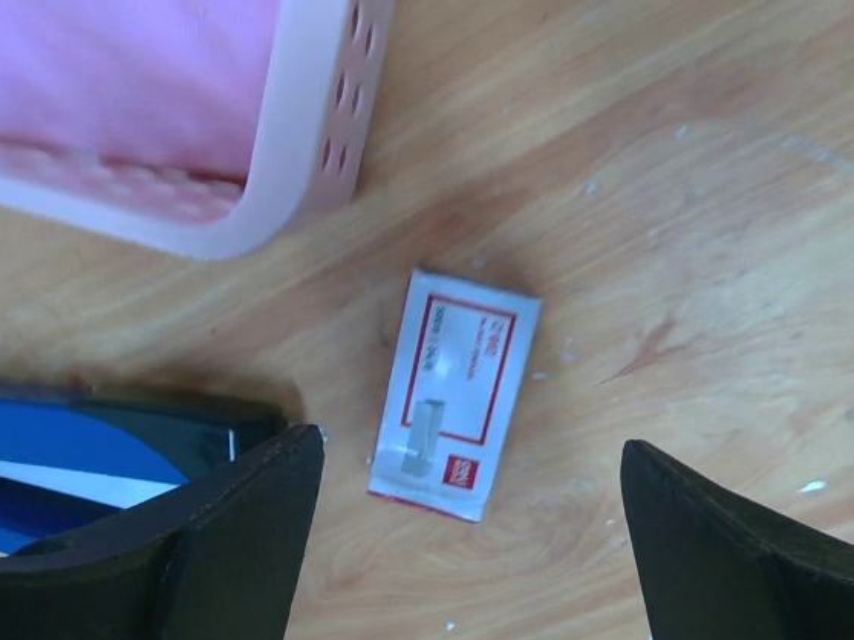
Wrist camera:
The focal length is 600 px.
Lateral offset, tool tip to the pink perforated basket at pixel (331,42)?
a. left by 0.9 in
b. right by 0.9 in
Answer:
a
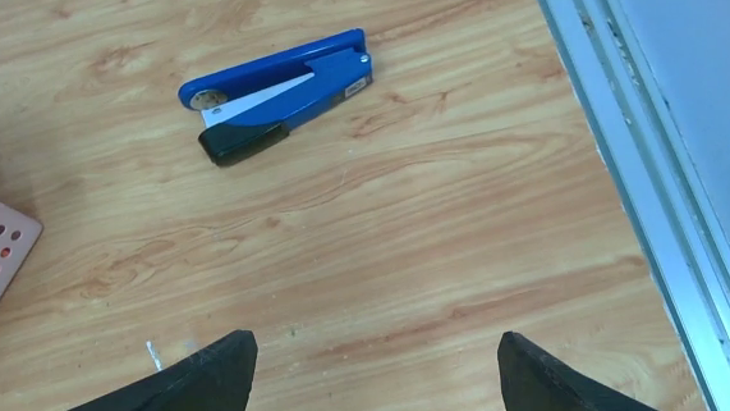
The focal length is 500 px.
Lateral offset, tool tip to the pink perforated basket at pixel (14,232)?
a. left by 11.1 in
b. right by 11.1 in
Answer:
a
